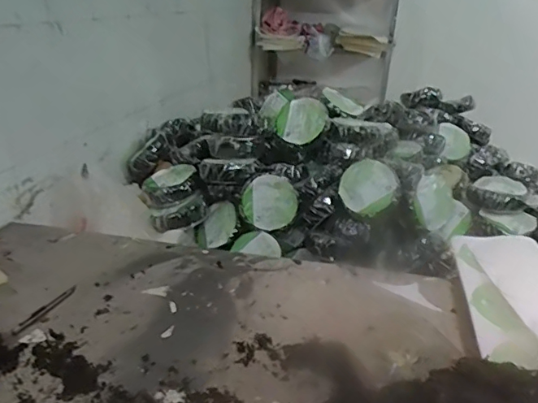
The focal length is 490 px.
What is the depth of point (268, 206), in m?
1.357
